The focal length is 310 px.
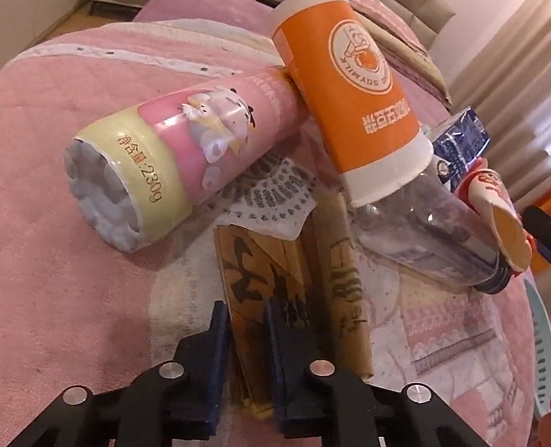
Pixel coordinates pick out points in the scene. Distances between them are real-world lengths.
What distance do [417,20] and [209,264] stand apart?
2539 millimetres

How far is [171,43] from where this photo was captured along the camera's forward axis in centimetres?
22.2

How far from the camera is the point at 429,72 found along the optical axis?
5.326 feet

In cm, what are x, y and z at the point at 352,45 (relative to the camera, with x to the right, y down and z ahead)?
(4.3, -9.5, 14.5)

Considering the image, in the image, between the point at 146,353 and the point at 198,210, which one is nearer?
the point at 146,353

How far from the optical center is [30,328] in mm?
88

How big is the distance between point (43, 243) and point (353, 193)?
0.150m

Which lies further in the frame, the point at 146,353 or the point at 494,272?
the point at 494,272

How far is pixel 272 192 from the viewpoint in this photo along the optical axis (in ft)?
0.615

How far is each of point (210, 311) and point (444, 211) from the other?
0.154 m

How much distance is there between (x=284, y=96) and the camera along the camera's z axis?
0.527 ft

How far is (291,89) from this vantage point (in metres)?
0.167

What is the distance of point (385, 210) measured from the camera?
0.175 metres

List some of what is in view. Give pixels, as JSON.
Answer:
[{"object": "flattened brown cardboard", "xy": [290, 303]}]

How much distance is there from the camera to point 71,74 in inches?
6.05

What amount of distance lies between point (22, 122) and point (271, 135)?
0.455 feet

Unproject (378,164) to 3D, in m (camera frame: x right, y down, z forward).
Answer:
(0.054, -0.031, 0.157)

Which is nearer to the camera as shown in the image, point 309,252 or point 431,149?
point 309,252
